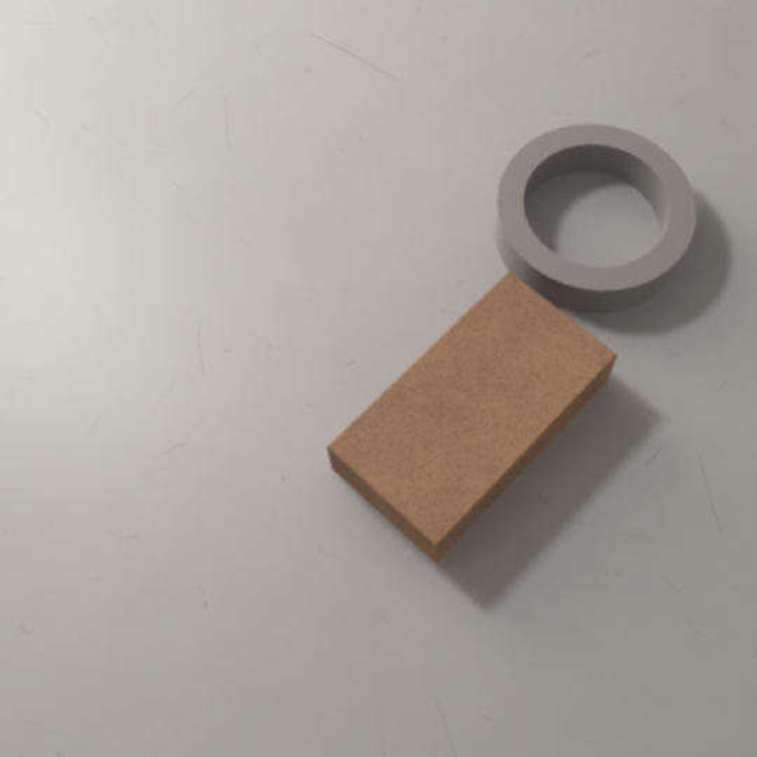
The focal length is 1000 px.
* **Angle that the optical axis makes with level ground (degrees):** 65 degrees
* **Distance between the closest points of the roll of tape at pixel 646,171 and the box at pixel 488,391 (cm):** 1.3 centimeters
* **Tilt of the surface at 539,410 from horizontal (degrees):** 0 degrees
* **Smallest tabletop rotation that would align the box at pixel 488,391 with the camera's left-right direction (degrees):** 46 degrees
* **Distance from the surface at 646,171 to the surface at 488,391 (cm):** 16.1 centimeters
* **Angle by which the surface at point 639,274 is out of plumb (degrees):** 90 degrees
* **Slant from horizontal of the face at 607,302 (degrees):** 90 degrees
